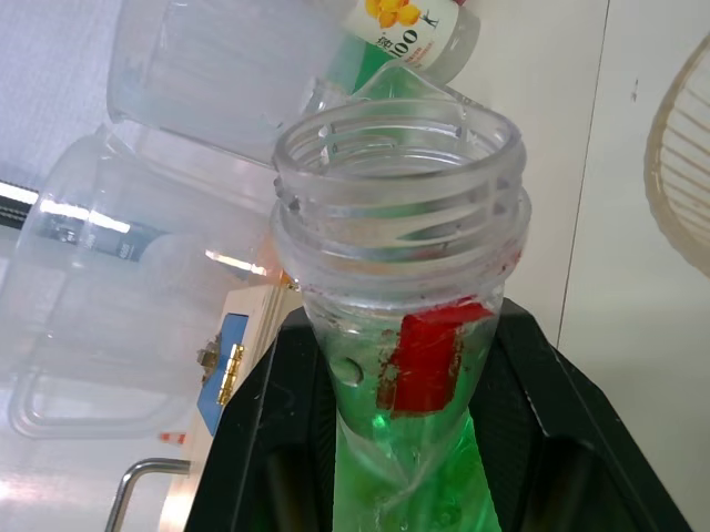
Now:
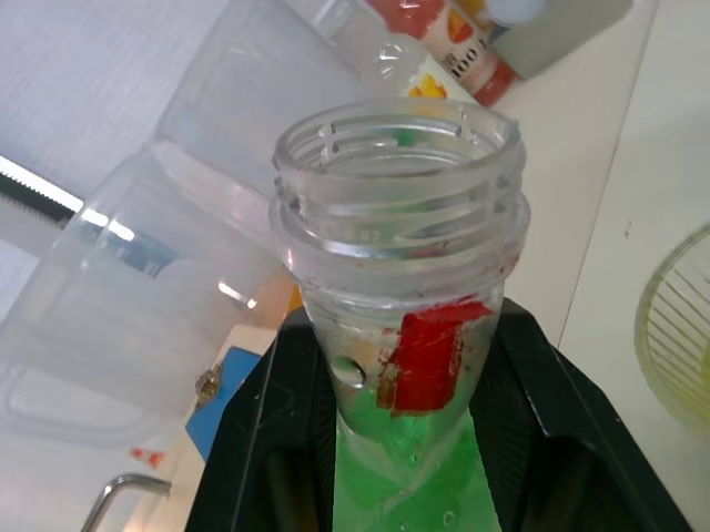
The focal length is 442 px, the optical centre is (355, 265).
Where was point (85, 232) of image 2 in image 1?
[49, 225]
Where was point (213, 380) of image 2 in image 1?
[214, 352]
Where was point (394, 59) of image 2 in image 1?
out of view
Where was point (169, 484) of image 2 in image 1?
[188, 463]
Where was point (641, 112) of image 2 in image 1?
out of view
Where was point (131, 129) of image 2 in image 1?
[99, 118]
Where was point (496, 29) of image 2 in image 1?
out of view
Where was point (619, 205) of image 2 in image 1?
[621, 69]
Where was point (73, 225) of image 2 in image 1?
[33, 220]
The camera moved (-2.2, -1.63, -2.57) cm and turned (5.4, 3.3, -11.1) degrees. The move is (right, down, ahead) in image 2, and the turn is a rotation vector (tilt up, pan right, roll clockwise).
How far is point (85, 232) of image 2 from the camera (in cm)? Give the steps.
Same point in image 1: (49, 225)
Lens distortion: small
With the camera's turn undone = (49, 225) rotated by (-5.4, -3.3, 11.1) degrees = (23, 203)
Disparity in x = 23 - 85 = -62 px
Pixels from centre = 23 - 355 = -332 px
Depth = (focal length * move right - pixels from centre * move ahead) / disparity = (442 * (-2.2) - (-332) * (-2.57)) / (-62) = (-972.4 - 853.24) / (-62) = -1825.64 / (-62) = 29.4 cm
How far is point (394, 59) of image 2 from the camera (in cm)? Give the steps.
Same point in image 1: out of view, so can't triangulate
Estimated depth: about 37.2 cm
